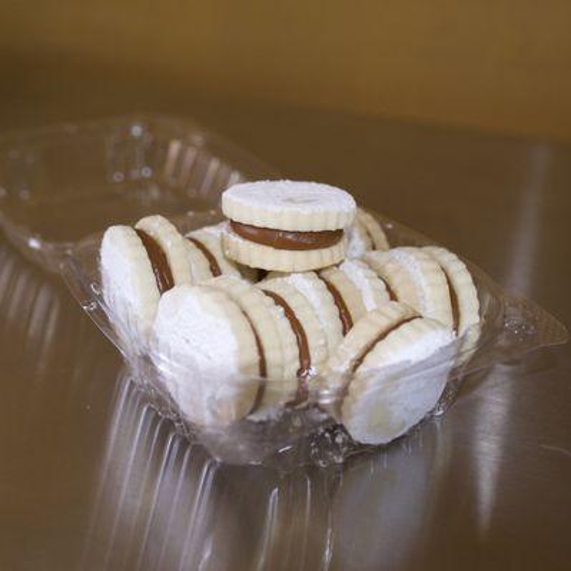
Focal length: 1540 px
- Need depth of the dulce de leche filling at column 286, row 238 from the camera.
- 23.8 inches from the camera.
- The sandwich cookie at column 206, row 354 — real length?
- Somewhere around 2.0 inches.
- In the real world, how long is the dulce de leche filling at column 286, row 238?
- I make the dulce de leche filling at column 286, row 238 about 1.7 inches.
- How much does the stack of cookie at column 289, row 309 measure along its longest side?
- 5.4 inches or so.
